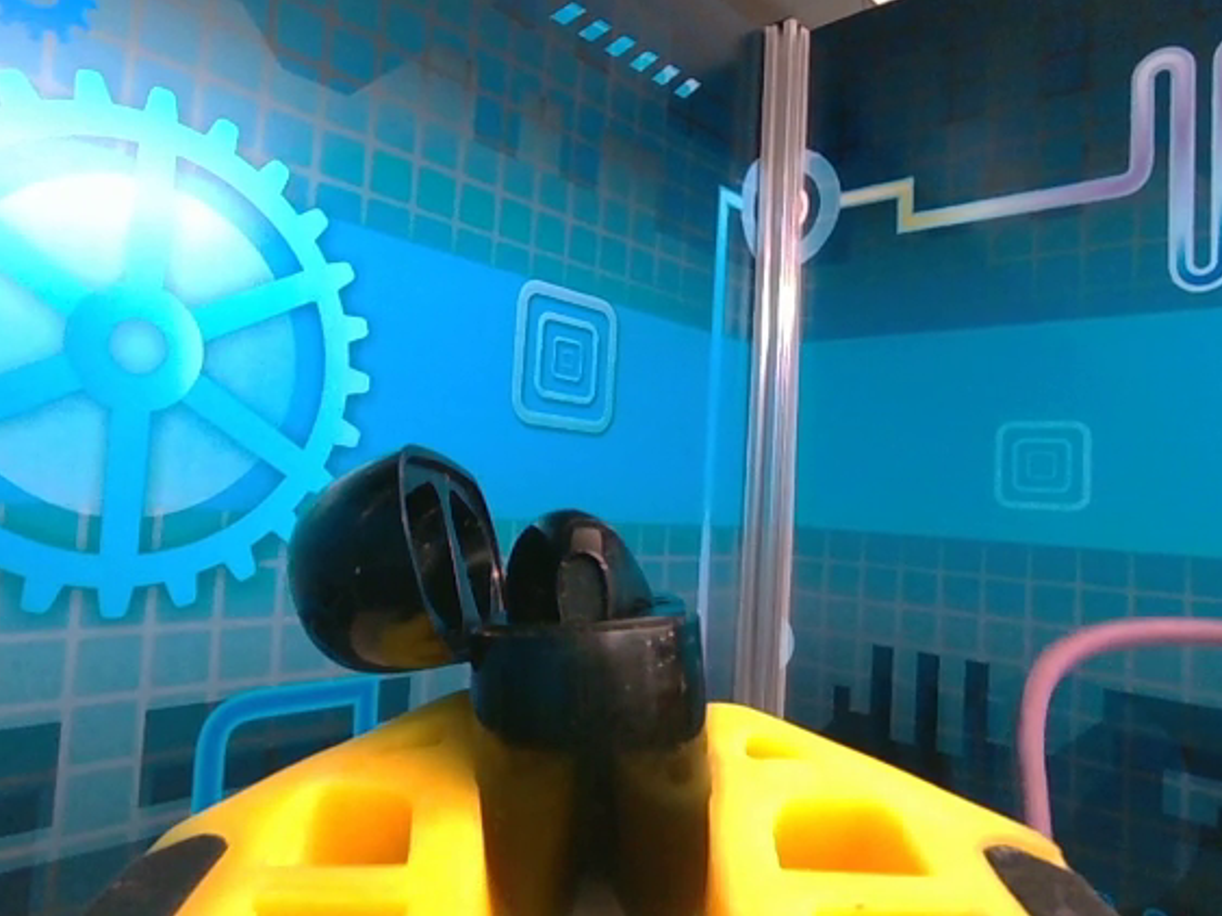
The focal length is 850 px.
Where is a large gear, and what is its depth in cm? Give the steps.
Location: (116, 567)
Edges: (132, 107), (132, 598)
Size in pixels = 598 - 107 = 491 px
Actual size ≈ 26.8 cm
Depth = focal length × actual size / size in pixels = 850 × 26.8 / 491 = 46.4 cm
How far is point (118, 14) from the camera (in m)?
0.453
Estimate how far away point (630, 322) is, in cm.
75.6
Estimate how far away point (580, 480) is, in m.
0.710
